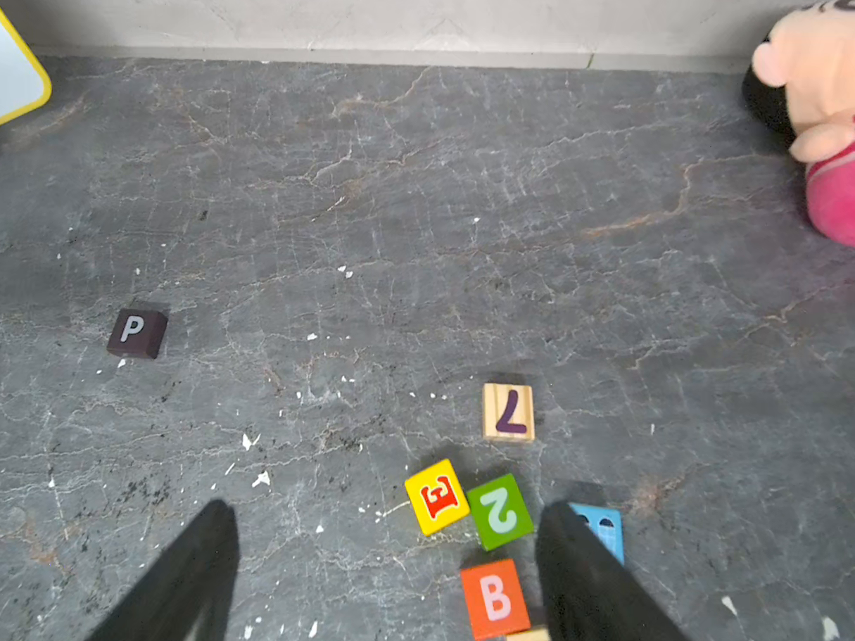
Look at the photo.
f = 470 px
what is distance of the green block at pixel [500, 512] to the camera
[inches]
10.5 in
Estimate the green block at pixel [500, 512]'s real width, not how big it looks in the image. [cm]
3.0 cm
